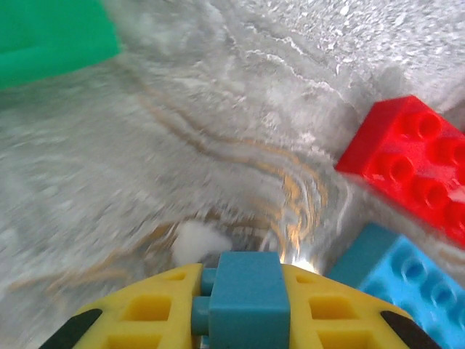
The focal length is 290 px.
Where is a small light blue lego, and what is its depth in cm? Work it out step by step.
Location: (248, 295)
Opposite edges: (193, 300), (288, 300)
Size in pixels = 288 - 193 = 95 px
Physical size ≈ 2.3 cm
Depth = focal length × physical size / size in pixels = 290 × 2.3 / 95 = 7.0 cm
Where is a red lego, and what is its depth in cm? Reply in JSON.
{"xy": [413, 163], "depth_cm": 9.5}
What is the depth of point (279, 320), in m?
0.064
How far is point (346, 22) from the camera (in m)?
0.105
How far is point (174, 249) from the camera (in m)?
0.106
